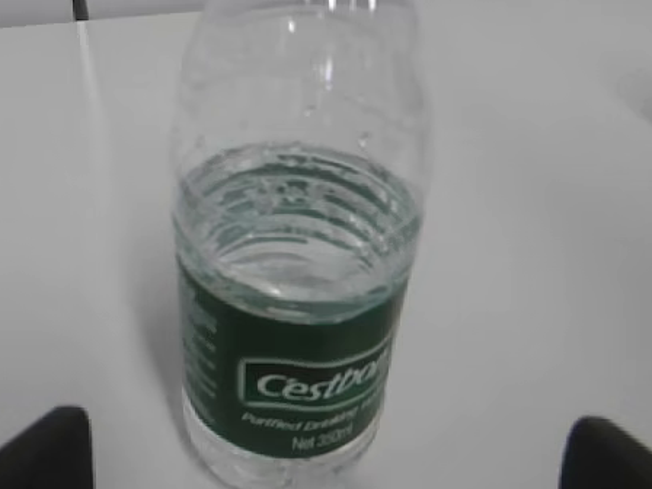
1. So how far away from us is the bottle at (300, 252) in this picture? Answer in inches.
6.0 inches
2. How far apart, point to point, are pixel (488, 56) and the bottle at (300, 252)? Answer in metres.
0.335 metres
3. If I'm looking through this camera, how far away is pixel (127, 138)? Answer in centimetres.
34.8 centimetres
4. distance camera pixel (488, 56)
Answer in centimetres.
44.8 centimetres
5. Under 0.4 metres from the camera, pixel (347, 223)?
yes
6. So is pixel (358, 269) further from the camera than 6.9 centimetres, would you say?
yes
